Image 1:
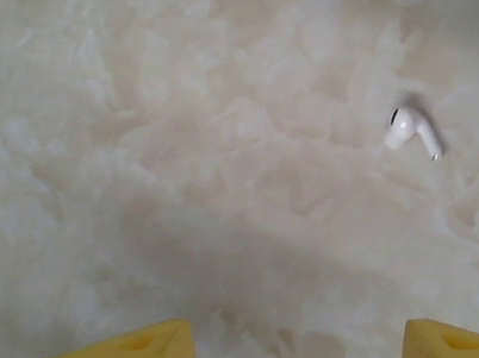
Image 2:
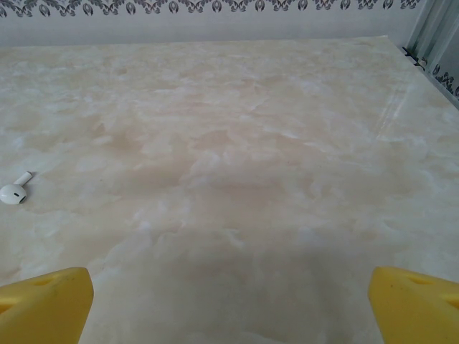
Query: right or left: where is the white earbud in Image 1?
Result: right
